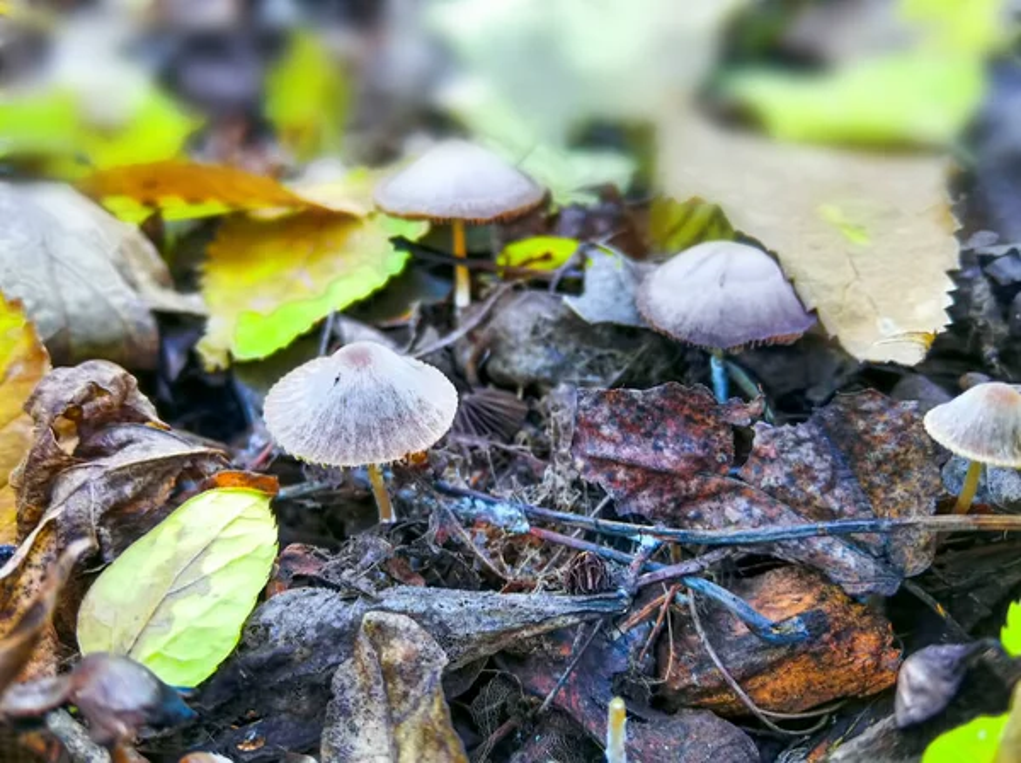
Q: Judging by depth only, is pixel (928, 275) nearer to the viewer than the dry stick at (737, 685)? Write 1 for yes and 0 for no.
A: 0
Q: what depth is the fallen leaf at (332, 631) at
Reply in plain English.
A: The depth is 15.1 cm.
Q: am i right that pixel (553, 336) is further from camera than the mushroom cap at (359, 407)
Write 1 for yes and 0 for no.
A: 1
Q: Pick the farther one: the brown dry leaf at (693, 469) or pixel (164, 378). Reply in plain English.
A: Pixel (164, 378) is the farther one.
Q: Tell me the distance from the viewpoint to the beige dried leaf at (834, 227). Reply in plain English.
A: 18.1 cm from the camera.
